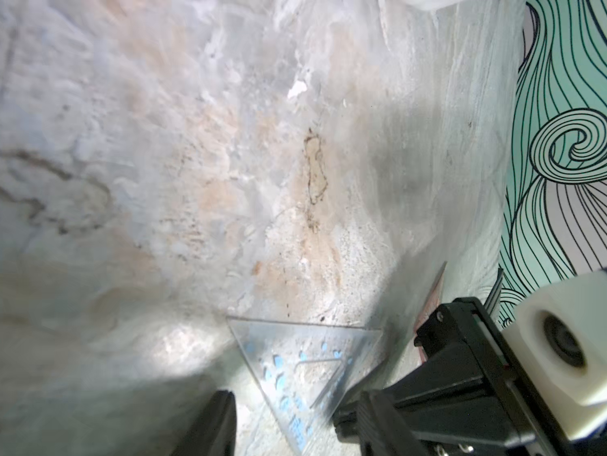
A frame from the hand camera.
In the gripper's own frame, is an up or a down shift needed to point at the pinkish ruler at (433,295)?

Down

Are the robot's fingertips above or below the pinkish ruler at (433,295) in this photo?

Below

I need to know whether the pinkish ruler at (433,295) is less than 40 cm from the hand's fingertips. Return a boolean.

True

